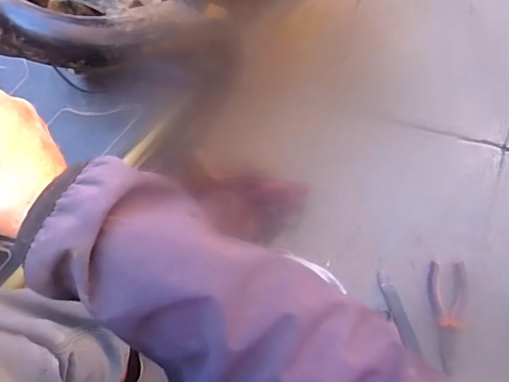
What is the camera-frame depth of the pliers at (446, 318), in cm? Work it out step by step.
Opposite edges: (451, 265), (451, 375)
True span across the line of sight ~ 17.8 cm
Apparent span = 375 - 265 = 110 px
Focal length ~ 460 px
Depth = focal length * true span / apparent span = 460 * 17.8 / 110 = 74.4 cm
